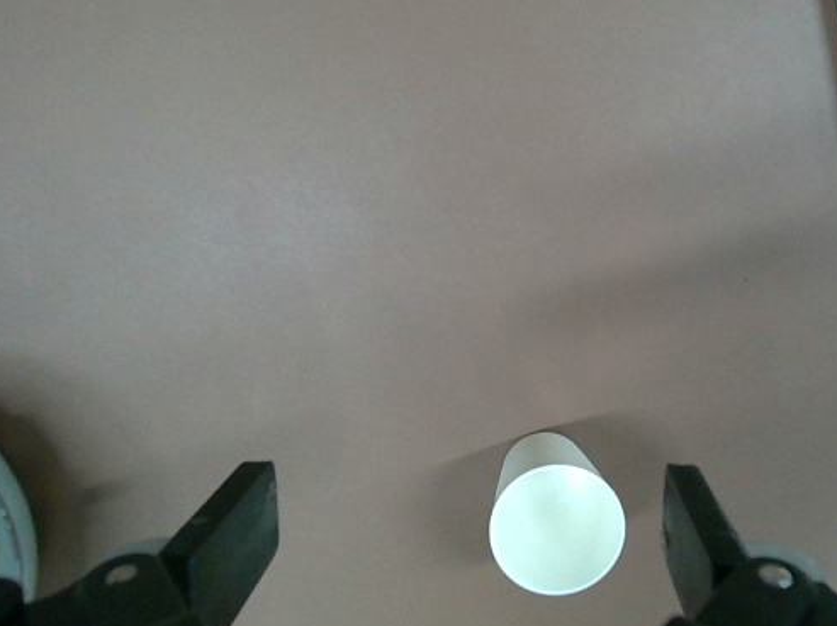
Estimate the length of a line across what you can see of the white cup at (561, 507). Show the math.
Real size ≈ 7.6 cm
Endpoints: (501, 568), (597, 472)
Size in the image = sqrt((597 - 501)^2 + (568 - 472)^2) = 136 px
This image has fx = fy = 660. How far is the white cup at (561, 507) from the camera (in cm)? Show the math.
Distance from the camera = focal length * real size / size in the image = 660 * 7.6 / 136 = 36.9 cm
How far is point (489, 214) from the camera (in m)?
0.434
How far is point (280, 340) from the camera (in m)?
0.436
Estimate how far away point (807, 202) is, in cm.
44.2
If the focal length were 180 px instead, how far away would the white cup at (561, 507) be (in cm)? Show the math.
Distance from the camera = focal length * real size / size in the image = 180 * 7.6 / 136 = 10.1 cm
